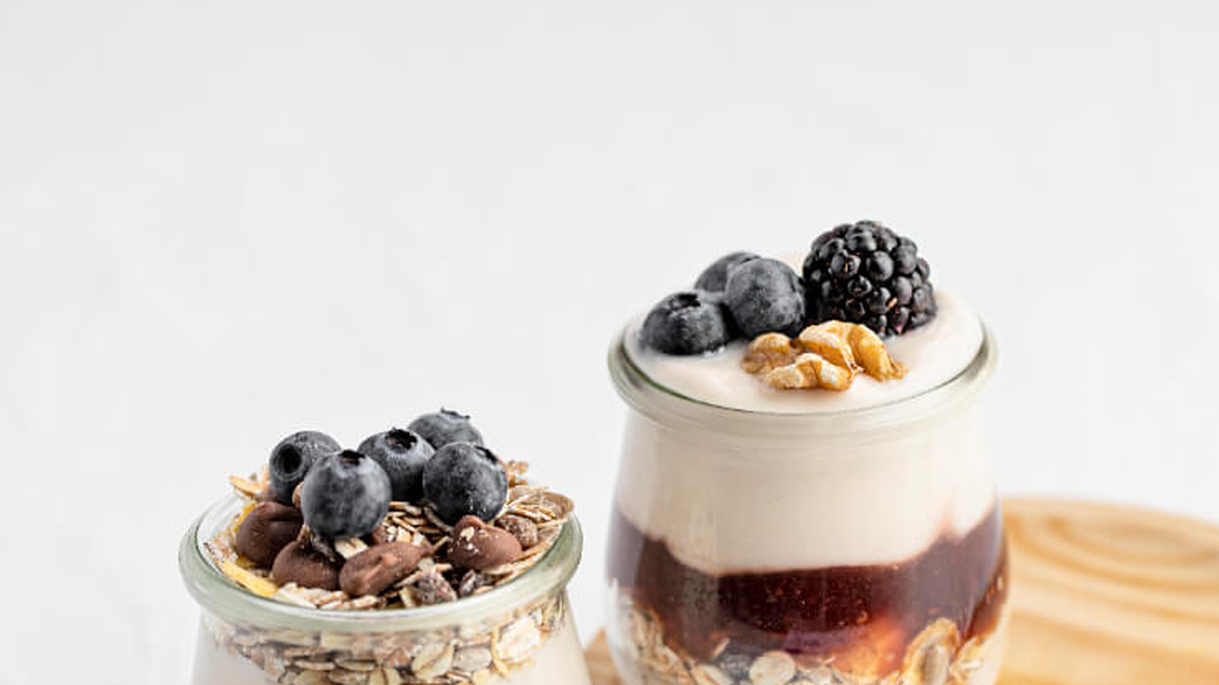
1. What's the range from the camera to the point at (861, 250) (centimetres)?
54.3
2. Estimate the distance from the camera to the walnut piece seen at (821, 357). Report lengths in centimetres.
53.3
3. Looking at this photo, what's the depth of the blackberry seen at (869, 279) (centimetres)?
54.1
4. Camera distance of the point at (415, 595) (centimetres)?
49.5
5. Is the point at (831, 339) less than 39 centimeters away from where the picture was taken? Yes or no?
no
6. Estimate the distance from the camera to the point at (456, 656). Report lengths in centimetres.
50.0
